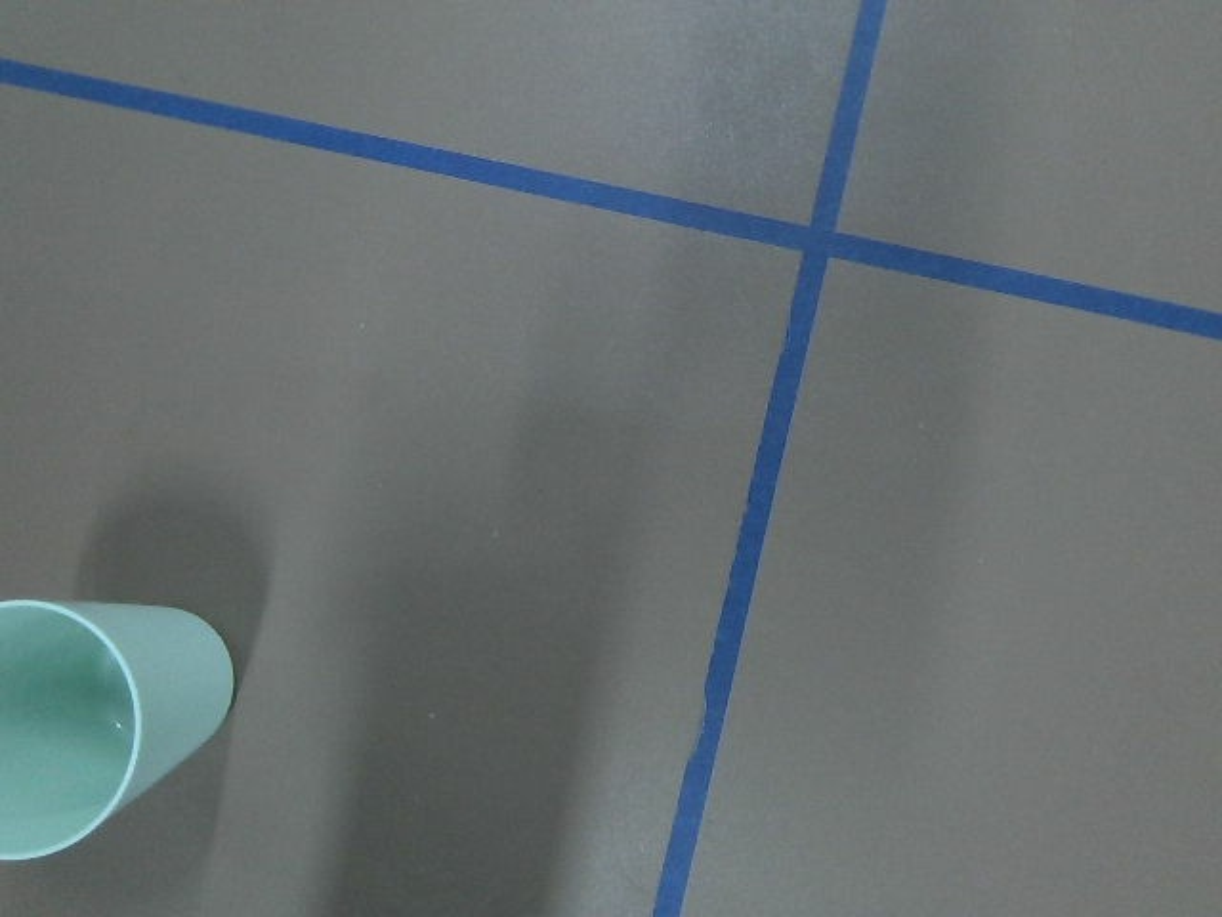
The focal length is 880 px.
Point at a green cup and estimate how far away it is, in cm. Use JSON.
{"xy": [111, 688], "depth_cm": 34.5}
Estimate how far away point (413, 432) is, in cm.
35.0
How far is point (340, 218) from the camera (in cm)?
35.8
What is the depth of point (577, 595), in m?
0.343
